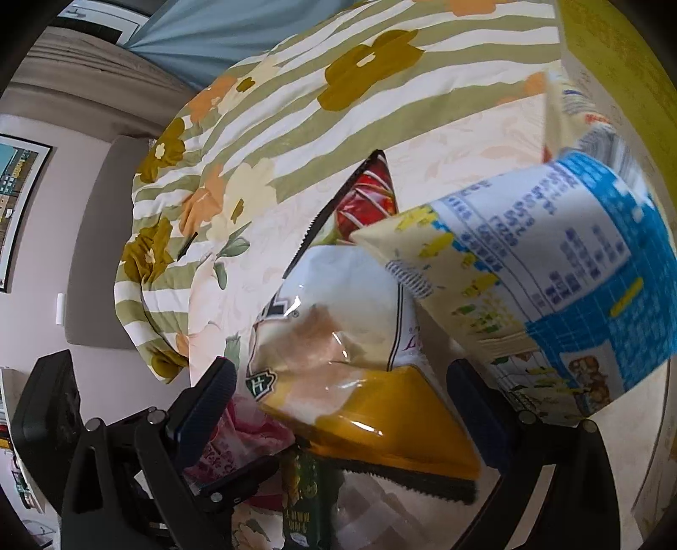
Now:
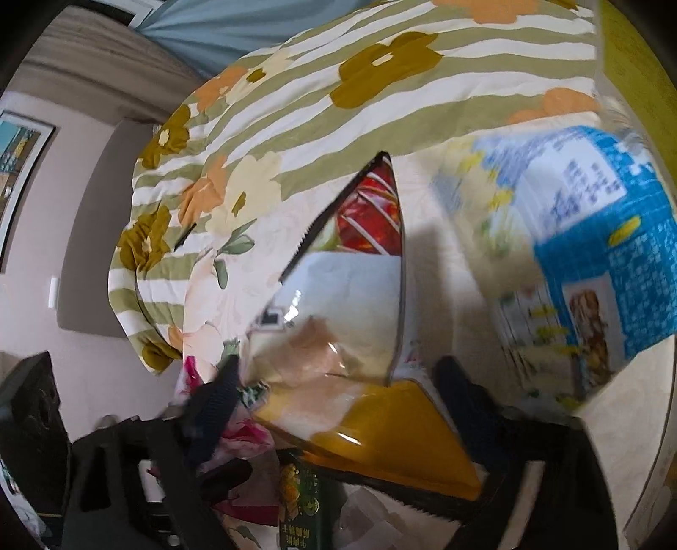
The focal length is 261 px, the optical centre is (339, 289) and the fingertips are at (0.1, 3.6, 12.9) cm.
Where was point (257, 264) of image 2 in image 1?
[253, 262]
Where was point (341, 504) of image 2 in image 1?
[339, 485]
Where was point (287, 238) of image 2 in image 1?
[279, 236]
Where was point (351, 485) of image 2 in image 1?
[355, 473]
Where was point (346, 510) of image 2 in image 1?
[343, 491]
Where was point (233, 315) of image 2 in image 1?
[233, 312]
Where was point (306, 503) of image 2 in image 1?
[305, 486]
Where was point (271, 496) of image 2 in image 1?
[279, 486]
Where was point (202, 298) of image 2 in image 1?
[204, 299]
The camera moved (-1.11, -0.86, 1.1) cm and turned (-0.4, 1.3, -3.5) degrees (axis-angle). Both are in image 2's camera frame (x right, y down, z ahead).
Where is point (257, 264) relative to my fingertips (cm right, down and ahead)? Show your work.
In image 1: (253, 262)
Lens distortion: small
Without the rotation = (253, 262) rotated by (0.4, -1.3, 3.5) degrees = (248, 255)
Shift in x = 248 - 257 = -9 px, too small to triangulate
Depth by eye: about 19.8 cm
Right of the camera: about -6.5 cm
Down from the camera: about -2.0 cm
Offset = (right, down, depth) - fingertips = (-6.5, -2.0, 19.8) - (0.1, 3.6, 12.9) = (-6.6, -5.6, 6.9) cm
Would the fingertips close on that exact spot? no
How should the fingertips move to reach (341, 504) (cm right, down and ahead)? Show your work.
In image 1: (339, 485)
Lens distortion: too large to triangulate
Depth by eye: about 11.5 cm
Right of the camera: about 0.1 cm
Down from the camera: about 12.7 cm
Offset = (right, down, depth) - fingertips = (0.1, 12.7, 11.5) - (0.1, 3.6, 12.9) = (0.0, 9.1, -1.4) cm
Would the fingertips close on that exact spot? no
